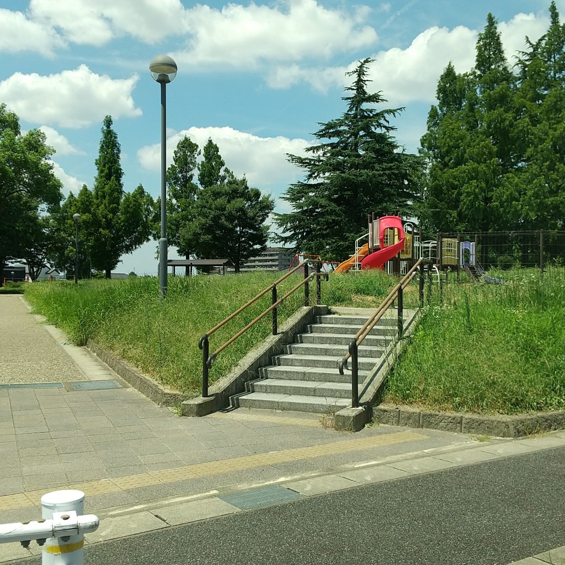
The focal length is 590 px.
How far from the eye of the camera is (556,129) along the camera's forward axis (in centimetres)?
3384

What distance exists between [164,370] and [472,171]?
30.2m

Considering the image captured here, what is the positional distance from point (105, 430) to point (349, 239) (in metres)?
28.2

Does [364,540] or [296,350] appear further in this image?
[296,350]

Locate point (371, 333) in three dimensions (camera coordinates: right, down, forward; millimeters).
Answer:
(1519, 876, 10164)

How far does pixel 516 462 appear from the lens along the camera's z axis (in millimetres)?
5883

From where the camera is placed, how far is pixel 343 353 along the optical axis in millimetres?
9641

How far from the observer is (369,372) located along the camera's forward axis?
28.6 feet

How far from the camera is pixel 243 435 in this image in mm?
7102

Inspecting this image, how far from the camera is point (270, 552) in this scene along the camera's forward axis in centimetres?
390

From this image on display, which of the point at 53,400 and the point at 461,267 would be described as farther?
the point at 461,267

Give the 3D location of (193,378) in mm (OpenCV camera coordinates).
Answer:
(-1348, 1457, 9016)

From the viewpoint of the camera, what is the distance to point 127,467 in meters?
5.86

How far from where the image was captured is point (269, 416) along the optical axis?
810 cm

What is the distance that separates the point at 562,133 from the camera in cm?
3344

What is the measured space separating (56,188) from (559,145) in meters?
42.2

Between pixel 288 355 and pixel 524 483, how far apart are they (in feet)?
17.3

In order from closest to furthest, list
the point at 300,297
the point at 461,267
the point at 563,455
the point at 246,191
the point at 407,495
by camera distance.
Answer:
the point at 407,495, the point at 563,455, the point at 300,297, the point at 461,267, the point at 246,191

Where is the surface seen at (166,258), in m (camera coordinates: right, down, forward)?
(-2.46, -0.51, 12.62)

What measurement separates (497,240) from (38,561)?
67.3ft

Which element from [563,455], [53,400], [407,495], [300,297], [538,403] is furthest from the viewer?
[300,297]

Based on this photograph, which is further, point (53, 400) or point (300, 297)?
point (300, 297)

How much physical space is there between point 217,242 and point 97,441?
47269 millimetres
